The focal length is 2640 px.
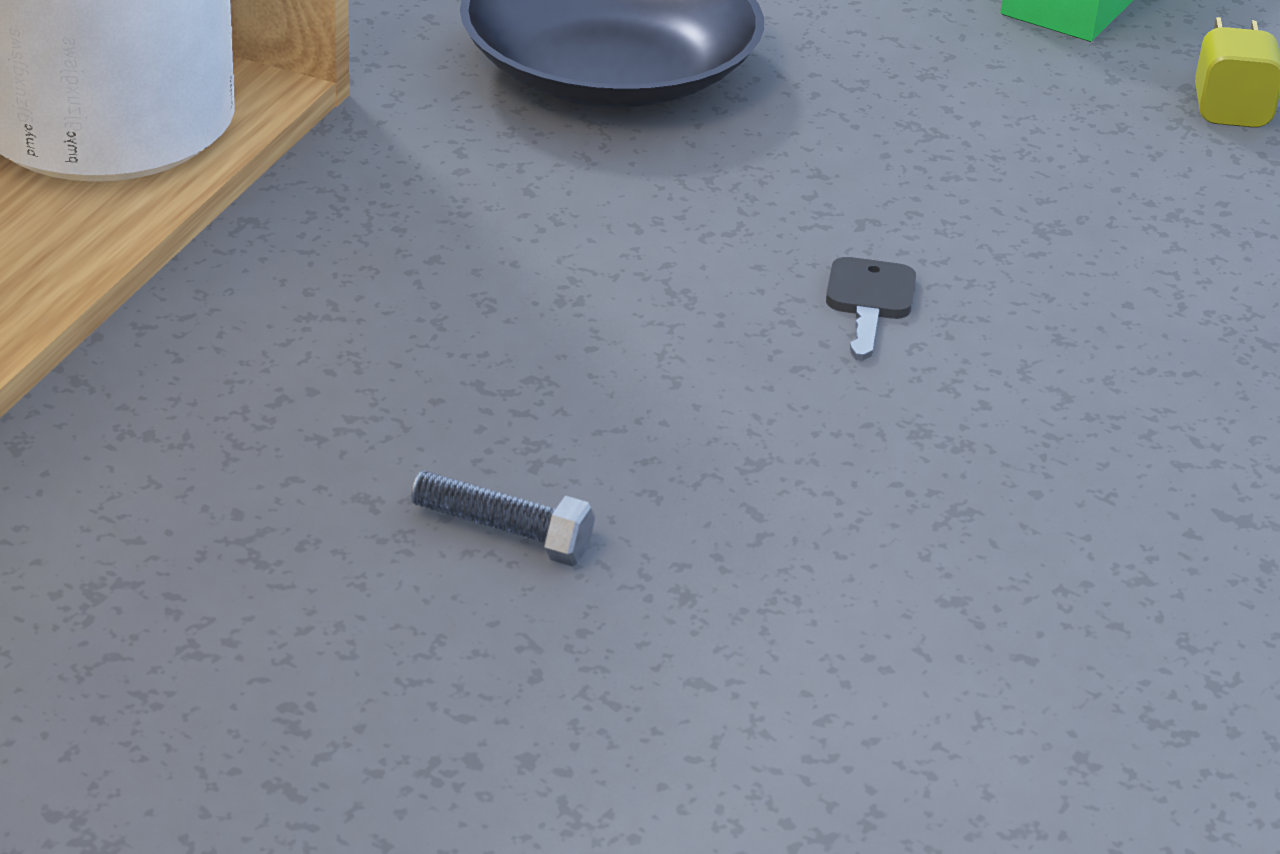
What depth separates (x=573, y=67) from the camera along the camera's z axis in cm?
92.3

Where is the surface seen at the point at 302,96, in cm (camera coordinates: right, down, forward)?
(-11.3, -11.1, 88.6)

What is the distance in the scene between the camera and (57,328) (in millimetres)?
770

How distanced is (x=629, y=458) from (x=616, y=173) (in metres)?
0.156

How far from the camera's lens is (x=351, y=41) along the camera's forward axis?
0.937 metres

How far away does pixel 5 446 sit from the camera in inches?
29.06

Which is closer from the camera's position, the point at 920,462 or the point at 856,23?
the point at 920,462

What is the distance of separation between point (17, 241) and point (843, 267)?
0.255 meters

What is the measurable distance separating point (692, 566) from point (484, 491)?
0.060 m

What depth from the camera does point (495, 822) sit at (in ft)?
2.069

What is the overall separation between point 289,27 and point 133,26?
3.79 inches

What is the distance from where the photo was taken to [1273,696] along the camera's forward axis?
68.2cm

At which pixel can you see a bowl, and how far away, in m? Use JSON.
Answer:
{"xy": [615, 45], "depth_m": 0.937}

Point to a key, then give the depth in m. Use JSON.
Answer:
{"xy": [870, 295], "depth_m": 0.817}

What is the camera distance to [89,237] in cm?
80.9

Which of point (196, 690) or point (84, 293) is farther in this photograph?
point (84, 293)

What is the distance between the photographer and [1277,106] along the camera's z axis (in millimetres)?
936

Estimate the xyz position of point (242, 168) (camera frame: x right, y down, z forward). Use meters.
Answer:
(-0.127, -0.083, 0.847)

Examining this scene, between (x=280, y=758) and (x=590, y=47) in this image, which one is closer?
(x=280, y=758)
